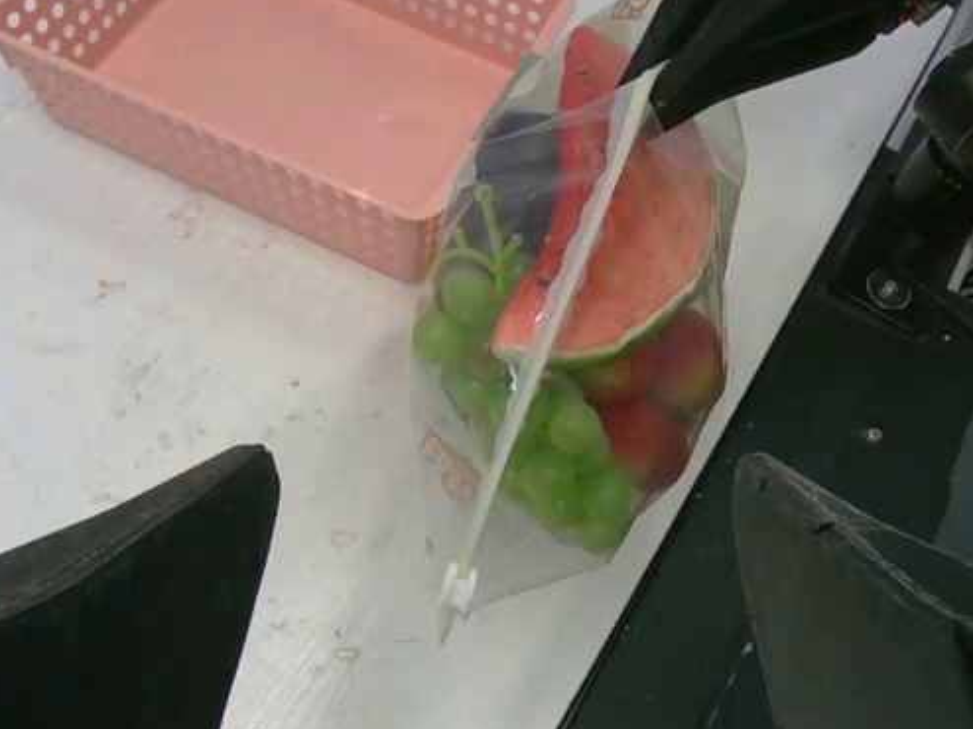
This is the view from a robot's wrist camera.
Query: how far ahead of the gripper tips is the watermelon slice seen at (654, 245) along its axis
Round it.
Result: Approximately 0.13m.
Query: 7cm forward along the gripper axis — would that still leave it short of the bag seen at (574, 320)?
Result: Yes.
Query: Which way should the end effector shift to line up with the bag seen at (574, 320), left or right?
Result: Right.
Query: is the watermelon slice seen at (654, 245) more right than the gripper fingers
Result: Yes.
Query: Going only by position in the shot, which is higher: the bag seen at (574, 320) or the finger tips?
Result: The bag seen at (574, 320).
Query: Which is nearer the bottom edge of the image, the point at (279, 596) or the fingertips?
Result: The point at (279, 596).
